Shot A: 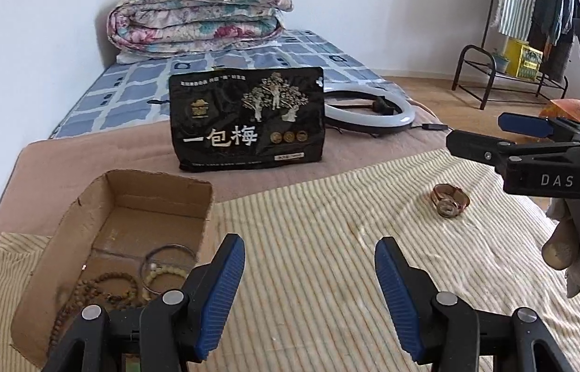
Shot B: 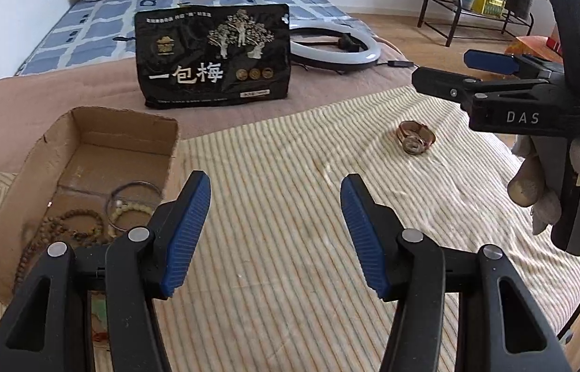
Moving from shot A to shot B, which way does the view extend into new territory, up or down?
down
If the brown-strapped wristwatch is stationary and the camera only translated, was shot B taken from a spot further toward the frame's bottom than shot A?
yes
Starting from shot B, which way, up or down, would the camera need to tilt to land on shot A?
up
